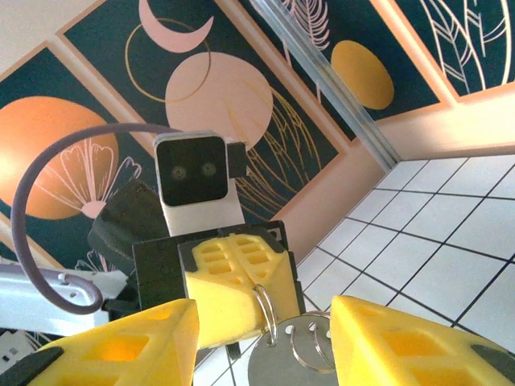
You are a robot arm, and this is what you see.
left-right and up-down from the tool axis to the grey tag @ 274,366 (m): right: 0.00; down: 0.04
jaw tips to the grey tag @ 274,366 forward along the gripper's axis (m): 0.01
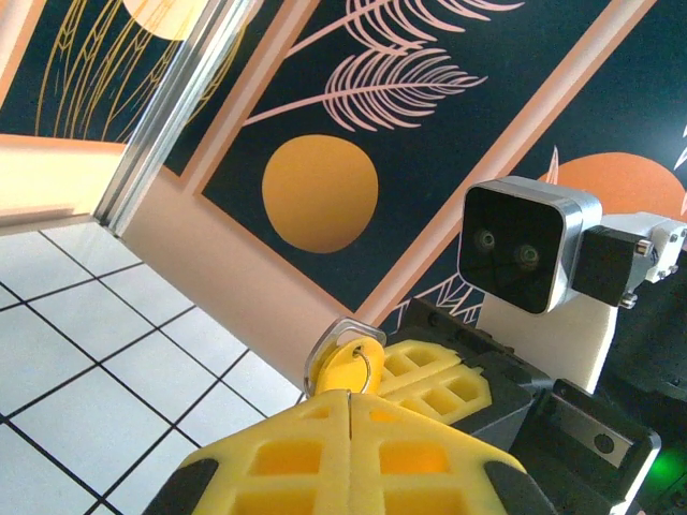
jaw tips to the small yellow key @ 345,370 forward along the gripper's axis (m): 0.02
